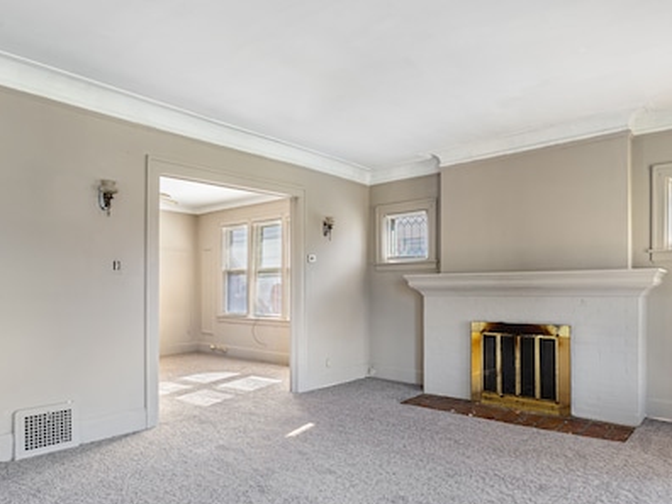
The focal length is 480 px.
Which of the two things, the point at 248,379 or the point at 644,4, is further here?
the point at 248,379

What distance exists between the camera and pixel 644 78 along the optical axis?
3489 millimetres

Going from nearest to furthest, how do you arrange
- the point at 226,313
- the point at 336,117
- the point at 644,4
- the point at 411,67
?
1. the point at 644,4
2. the point at 411,67
3. the point at 336,117
4. the point at 226,313

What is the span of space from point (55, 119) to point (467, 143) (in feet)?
12.1

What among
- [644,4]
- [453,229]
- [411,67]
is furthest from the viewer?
[453,229]

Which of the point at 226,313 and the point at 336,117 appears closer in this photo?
the point at 336,117

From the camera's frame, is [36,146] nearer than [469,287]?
Yes

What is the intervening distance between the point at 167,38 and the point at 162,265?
6.06m

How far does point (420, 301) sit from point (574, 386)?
2074 millimetres

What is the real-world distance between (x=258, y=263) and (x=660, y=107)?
597 cm

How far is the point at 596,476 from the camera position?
2.80 metres

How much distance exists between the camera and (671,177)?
4072 mm

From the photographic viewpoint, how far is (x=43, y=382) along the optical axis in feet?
11.7

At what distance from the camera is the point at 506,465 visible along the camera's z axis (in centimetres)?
302

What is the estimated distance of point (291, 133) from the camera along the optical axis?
493cm

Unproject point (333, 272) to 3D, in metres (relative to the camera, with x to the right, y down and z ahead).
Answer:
(-0.01, 0.26, 5.83)

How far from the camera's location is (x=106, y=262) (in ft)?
13.0

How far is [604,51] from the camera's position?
3118mm

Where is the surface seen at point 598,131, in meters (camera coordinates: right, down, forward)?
(2.40, -1.09, 4.32)

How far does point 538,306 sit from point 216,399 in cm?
345

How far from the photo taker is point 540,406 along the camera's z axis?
432 centimetres

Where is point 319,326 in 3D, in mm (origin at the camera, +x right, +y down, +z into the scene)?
(-172, 889, 5611)

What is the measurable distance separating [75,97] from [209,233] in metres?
5.18
